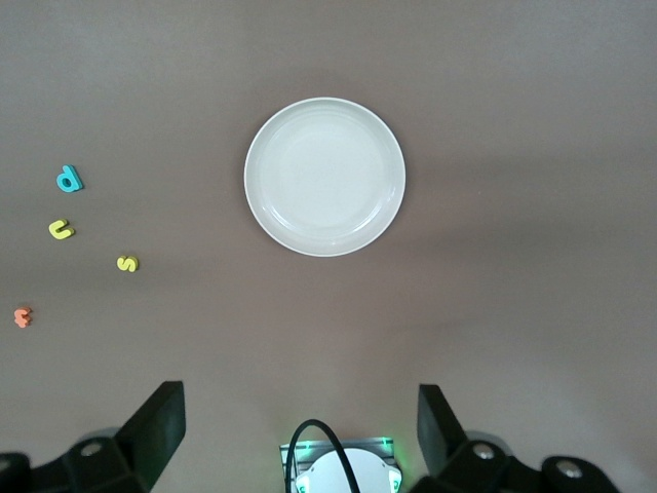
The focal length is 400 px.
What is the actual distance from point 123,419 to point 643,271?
841 mm

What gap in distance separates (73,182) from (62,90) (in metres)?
0.11

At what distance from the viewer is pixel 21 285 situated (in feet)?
1.83

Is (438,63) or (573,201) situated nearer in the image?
(438,63)

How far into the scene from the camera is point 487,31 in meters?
0.45

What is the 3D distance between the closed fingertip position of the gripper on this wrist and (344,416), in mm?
548

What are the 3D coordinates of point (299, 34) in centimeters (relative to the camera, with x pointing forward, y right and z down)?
(44.8, -3.6, -24.2)

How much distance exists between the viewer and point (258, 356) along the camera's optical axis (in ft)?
2.01

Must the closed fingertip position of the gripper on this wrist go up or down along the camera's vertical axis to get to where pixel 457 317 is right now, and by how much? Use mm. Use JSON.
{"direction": "down", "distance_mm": 45}

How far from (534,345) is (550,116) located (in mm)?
343

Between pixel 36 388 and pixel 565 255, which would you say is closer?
pixel 565 255

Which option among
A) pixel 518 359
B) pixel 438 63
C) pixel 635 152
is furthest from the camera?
pixel 518 359

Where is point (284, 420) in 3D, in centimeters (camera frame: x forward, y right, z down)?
(66.5, -7.8, 29.0)

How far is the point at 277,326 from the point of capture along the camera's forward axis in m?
0.59

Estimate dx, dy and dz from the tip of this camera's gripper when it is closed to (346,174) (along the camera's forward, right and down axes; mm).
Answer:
(342, 30, -154)

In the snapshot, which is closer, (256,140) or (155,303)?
(256,140)

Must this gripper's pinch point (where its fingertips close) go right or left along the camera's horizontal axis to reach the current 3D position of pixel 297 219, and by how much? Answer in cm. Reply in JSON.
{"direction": "left", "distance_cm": 3.4}

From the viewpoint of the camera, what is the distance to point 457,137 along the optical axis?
0.49 meters

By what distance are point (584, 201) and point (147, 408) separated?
578 millimetres

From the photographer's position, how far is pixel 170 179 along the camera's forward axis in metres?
0.51

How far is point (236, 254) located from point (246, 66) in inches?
9.42

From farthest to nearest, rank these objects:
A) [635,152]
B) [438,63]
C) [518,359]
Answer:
[518,359] > [635,152] > [438,63]

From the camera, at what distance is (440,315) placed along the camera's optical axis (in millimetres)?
591

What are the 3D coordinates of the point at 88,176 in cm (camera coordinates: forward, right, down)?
(50.3, -31.0, -9.2)

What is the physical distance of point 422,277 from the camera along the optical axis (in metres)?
0.57

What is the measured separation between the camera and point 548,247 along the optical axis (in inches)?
21.74

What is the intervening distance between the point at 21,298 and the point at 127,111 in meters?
0.32
